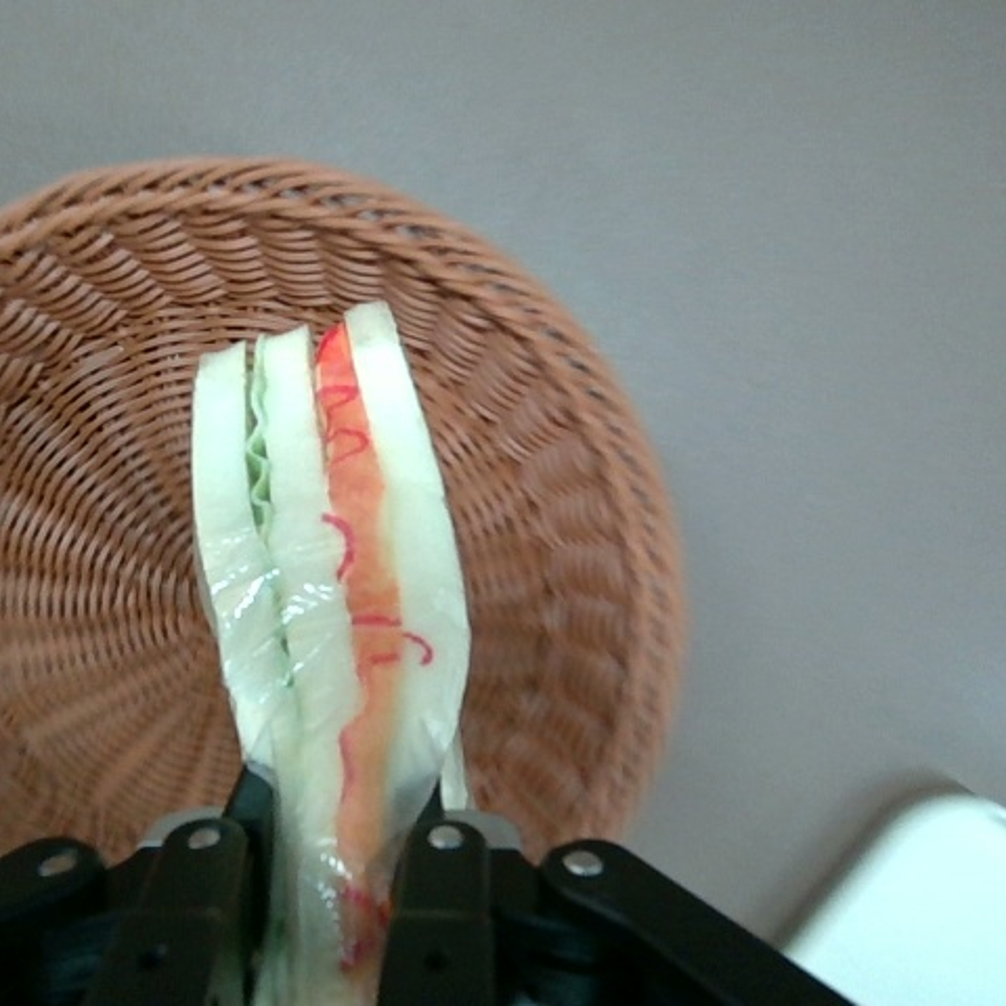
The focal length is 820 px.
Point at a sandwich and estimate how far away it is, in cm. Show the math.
Position in the image: (334, 608)
Opposite edges: (223, 672), (470, 641)
Size in pixels = √((470 - 223)² + (672 - 641)²) = 249 px
True size ≈ 4.4 cm
Distance = focal length · true size / size in pixels = 820 · 4.4 / 249 = 14.5 cm
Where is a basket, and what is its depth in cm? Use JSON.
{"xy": [5, 608], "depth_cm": 30.7}
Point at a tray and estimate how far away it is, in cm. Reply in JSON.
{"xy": [971, 910], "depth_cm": 33.5}
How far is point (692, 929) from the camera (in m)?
0.096
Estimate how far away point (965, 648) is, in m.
0.322
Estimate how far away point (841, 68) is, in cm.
29.1
